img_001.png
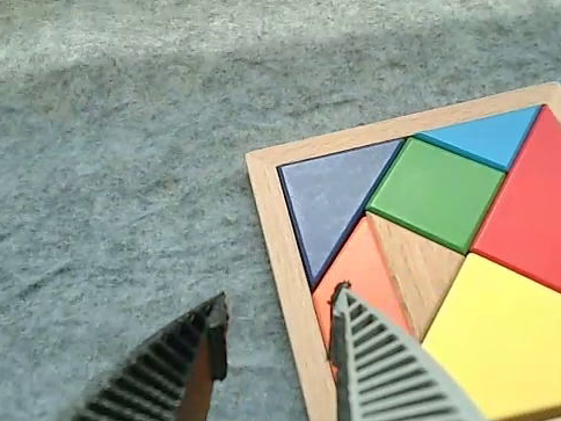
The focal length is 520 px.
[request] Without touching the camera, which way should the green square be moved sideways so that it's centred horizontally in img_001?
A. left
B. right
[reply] A
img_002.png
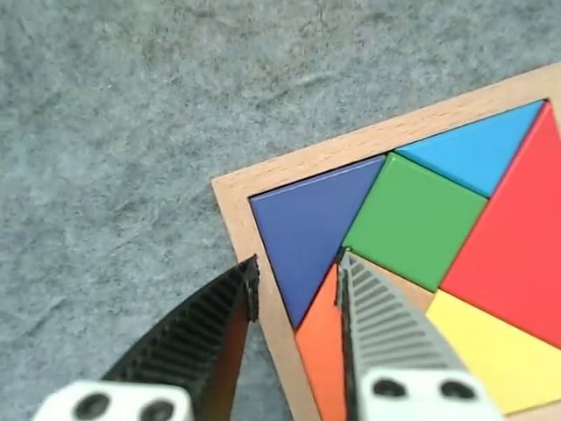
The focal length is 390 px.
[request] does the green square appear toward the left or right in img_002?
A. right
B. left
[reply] A
